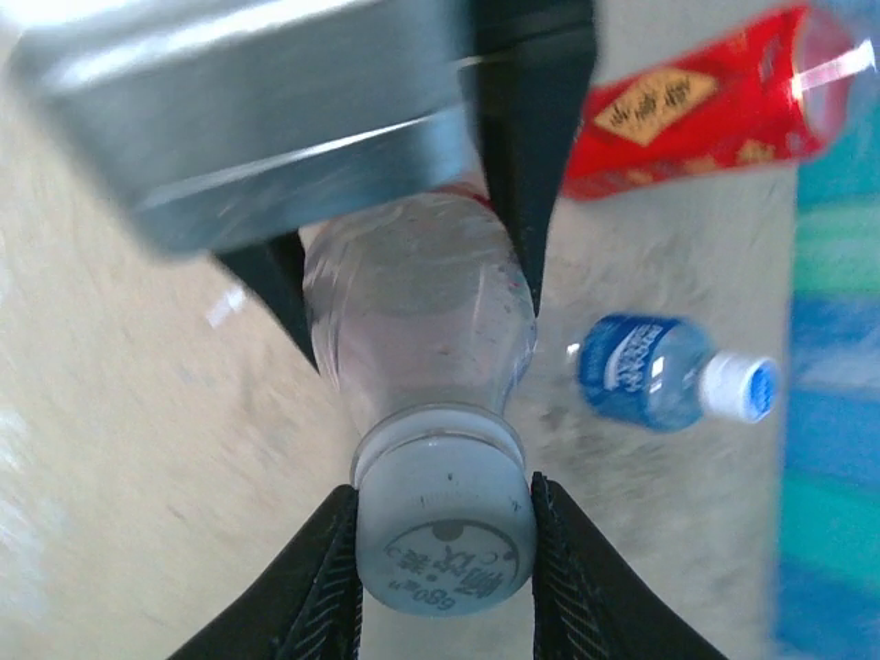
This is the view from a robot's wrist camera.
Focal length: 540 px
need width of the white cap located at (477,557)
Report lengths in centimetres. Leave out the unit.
2.8

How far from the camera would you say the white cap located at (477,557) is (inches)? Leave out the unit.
2.6

